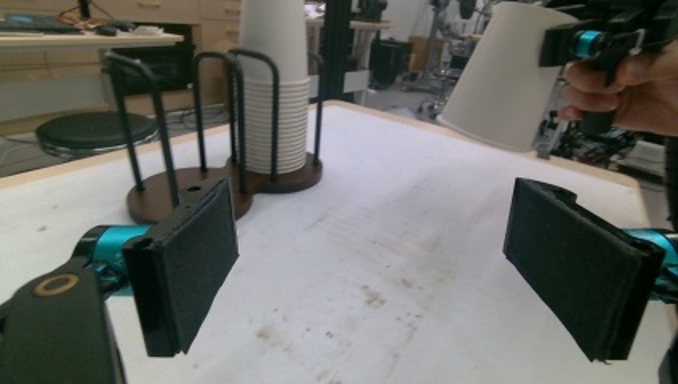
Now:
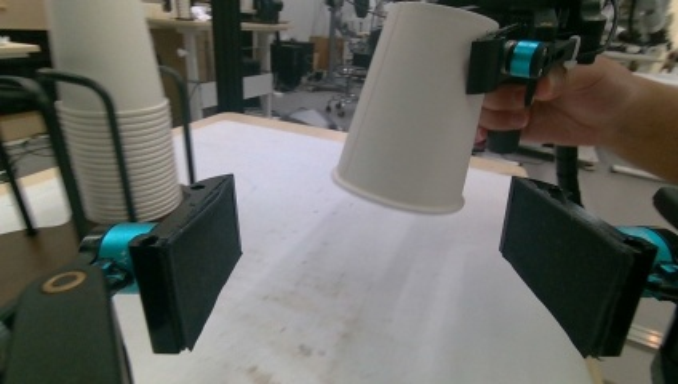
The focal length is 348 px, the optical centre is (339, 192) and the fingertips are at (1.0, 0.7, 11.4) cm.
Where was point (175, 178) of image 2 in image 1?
[304, 142]
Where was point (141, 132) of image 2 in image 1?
[291, 100]
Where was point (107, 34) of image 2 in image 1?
[279, 21]
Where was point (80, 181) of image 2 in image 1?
[245, 135]
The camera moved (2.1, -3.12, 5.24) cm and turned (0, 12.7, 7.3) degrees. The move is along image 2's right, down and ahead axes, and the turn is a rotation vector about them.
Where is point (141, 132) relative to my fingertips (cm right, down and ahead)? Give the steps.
In image 1: (291, 100)
Lens distortion: small
Corrected for the turn = (291, 100) rotated by (0, -12.7, -7.3) degrees = (196, 107)
Shift in x = 196 − 141 = 55 px
Pixels from centre = 196 − 339 = -143 px
Depth = (focal length × move right − pixels from centre × move ahead) ÷ shift = (348 × 2.1 − (-143) × 5.24) ÷ 55 = (730.8 − (-749.32)) ÷ 55 = 1480.12 ÷ 55 = 26.9 cm
Right of the camera = (x − centre x) × depth ÷ focal length = (141 − 339) × 26.9 ÷ 348 = -15.3 cm
Down from the camera = (y − centre y) × depth ÷ focal length = (132 − 192) × 26.9 ÷ 348 = -4.6 cm
From the fingertips = (right, down, depth) − fingertips = (-15.3, -4.6, 26.9) − (1.0, 0.7, 11.4) = (-16.3, -5.3, 15.5) cm
Between the fingers? no
